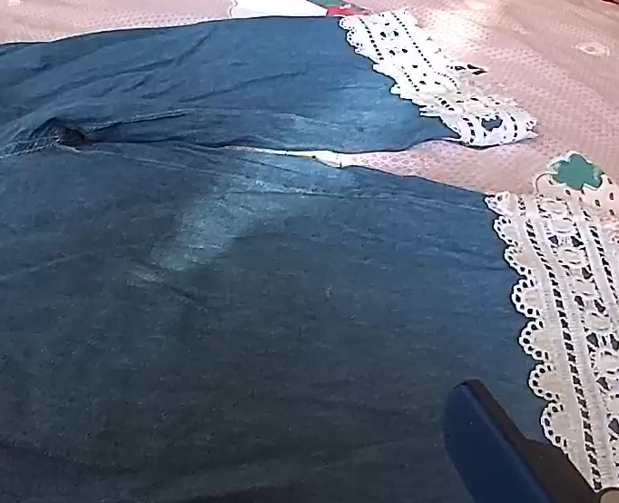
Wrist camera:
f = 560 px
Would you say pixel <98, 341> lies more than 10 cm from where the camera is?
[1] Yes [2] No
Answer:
[1]
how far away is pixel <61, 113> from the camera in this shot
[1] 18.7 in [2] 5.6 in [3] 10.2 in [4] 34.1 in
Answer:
[3]
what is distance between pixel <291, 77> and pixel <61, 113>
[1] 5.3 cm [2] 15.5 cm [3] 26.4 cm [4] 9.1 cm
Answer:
[2]
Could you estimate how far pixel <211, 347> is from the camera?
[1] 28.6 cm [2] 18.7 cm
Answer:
[2]
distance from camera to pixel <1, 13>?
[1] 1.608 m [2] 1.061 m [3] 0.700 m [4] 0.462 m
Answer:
[4]
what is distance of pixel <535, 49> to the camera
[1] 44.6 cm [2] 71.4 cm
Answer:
[1]
